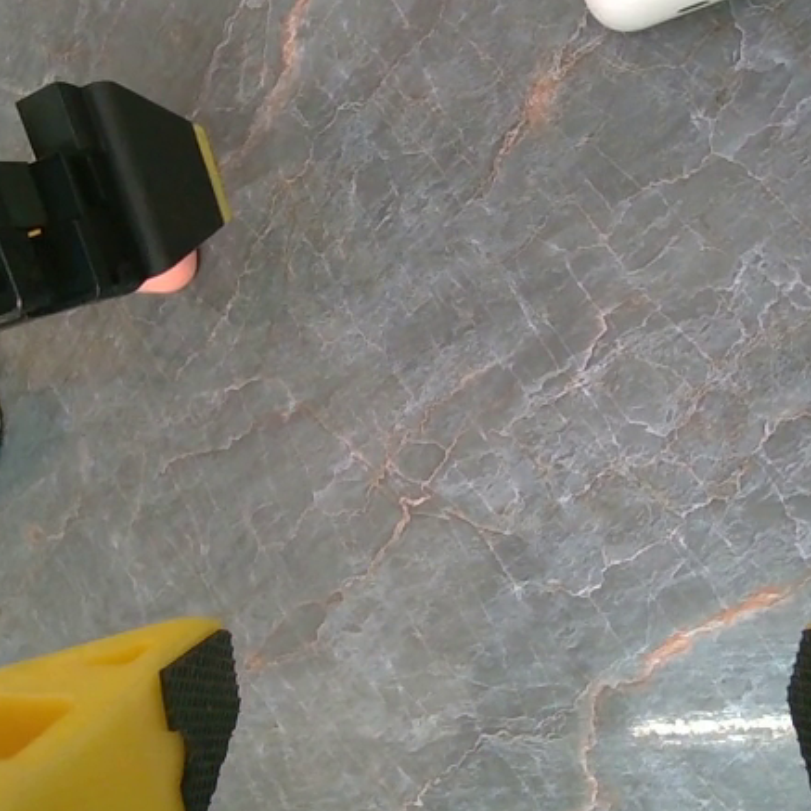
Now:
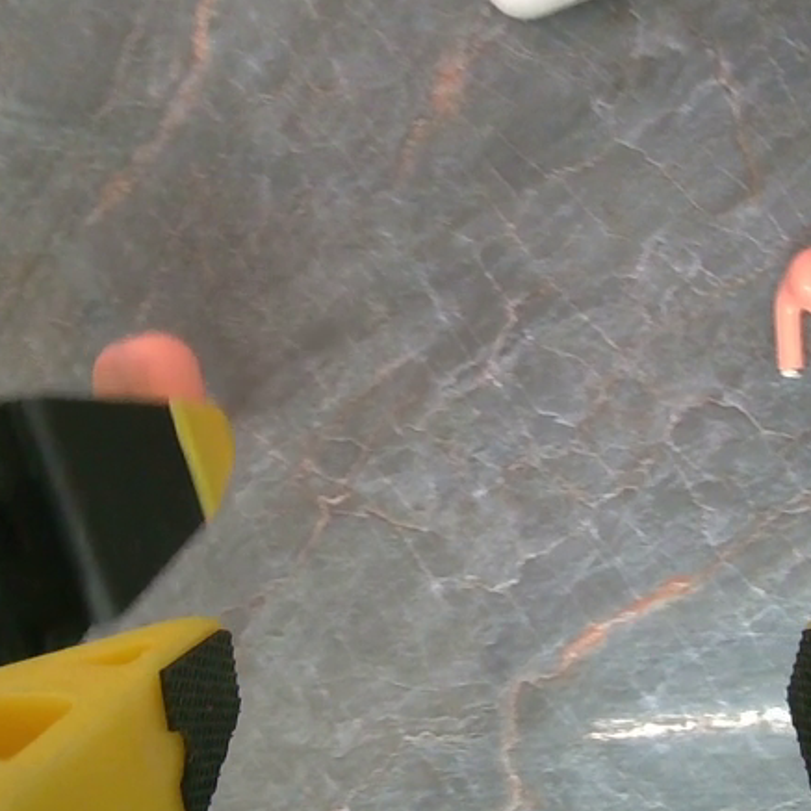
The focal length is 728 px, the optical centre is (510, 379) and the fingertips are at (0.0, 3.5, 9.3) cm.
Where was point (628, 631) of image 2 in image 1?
[714, 640]
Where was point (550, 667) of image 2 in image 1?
[632, 673]
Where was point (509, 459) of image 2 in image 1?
[596, 466]
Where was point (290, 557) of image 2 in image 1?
[369, 555]
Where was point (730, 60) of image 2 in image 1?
out of view
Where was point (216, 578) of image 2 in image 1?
[294, 573]
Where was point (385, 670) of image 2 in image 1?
[462, 669]
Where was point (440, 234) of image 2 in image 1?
[531, 243]
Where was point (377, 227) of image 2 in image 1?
[466, 234]
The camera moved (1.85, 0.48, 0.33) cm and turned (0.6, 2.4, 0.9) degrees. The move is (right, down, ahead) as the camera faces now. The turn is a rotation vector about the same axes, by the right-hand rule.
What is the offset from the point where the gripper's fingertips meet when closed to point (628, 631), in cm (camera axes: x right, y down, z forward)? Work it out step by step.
Match in image 1: (714, 640)
Lens distortion: small
With the camera's turn undone = (714, 640) rotated by (-0.6, -2.4, -0.9) degrees = (686, 643)
Disparity in x = 686 - 628 = 58 px
Pixels from centre = 686 - 510 = 176 px
Depth = (focal length × move right - pixels from centre × move ahead) / disparity = (728 × 1.85 - 176 × 0.33) / 58 = (1346.8 - 58.08) / 58 = 1288.72 / 58 = 22.2 cm
Right of the camera = (x - centre x) × depth / focal length = (628 - 510) × 22.2 / 728 = 3.6 cm
Down from the camera = (y - centre y) × depth / focal length = (631 - 379) × 22.2 / 728 = 7.7 cm
Offset = (right, down, depth) - fingertips = (3.6, 7.7, 22.2) - (0.0, 3.5, 9.3) = (3.6, 4.2, 12.9) cm
Between the fingers? no
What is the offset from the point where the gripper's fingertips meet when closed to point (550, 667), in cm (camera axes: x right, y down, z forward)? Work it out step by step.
Match in image 1: (632, 673)
Lens distortion: small
With the camera's turn undone = (632, 673) rotated by (-0.6, -2.4, -0.9) degrees = (606, 678)
Disparity in x = 606 - 550 = 56 px
Pixels from centre = 606 - 510 = 96 px
Depth = (focal length × move right - pixels from centre × move ahead) / disparity = (728 × 1.85 - 96 × 0.33) / 56 = (1346.8 - 31.68) / 56 = 1315.12 / 56 = 23.5 cm
Right of the camera = (x - centre x) × depth / focal length = (550 - 510) × 23.5 / 728 = 1.3 cm
Down from the camera = (y - centre y) × depth / focal length = (667 - 379) × 23.5 / 728 = 9.3 cm
Offset = (right, down, depth) - fingertips = (1.3, 9.3, 23.5) - (0.0, 3.5, 9.3) = (1.3, 5.8, 14.2) cm
Between the fingers? no
